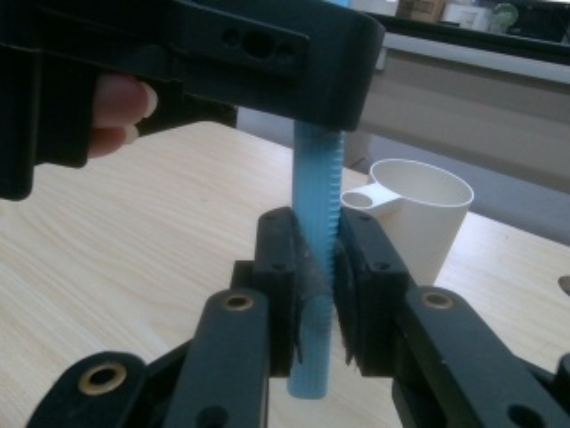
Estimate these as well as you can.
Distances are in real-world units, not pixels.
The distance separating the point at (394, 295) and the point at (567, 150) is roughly 162 centimetres.
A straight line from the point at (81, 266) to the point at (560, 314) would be 39 centimetres long.
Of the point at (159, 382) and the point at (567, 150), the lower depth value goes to the point at (159, 382).
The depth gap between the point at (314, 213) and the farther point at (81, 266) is 22 centimetres.
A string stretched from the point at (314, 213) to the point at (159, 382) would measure 4 centimetres.
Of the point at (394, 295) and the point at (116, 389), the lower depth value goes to the point at (116, 389).
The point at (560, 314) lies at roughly 32 centimetres from the camera.
